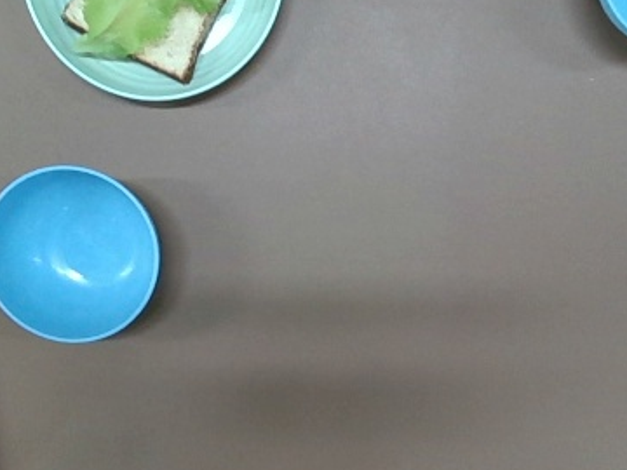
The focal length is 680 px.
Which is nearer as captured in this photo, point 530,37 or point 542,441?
point 530,37

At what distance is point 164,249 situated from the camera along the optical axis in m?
0.560

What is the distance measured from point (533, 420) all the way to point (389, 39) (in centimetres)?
34.0

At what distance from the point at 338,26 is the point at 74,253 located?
279 mm

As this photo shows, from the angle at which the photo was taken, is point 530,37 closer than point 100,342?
Yes

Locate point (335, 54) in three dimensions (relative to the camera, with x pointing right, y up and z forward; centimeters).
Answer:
(1.8, 14.2, 53.8)

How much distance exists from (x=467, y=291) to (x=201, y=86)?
26.9 centimetres

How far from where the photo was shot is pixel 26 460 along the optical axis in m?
0.586

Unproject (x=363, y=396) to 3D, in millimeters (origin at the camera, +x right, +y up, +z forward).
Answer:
(42, -137, 569)

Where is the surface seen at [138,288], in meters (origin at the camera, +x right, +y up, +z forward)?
(-0.137, -0.042, 0.533)

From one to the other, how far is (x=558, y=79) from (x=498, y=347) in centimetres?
22.4

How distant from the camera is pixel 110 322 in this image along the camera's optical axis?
522mm

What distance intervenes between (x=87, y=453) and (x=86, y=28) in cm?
35.2

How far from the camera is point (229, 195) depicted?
55.3 centimetres

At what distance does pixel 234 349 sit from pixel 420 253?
0.175m

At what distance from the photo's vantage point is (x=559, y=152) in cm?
54.0

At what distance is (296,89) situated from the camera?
54.2cm

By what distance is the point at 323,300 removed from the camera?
0.561 m

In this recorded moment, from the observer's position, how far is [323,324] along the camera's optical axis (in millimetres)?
563

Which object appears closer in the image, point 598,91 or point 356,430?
point 598,91

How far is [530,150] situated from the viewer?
541 mm
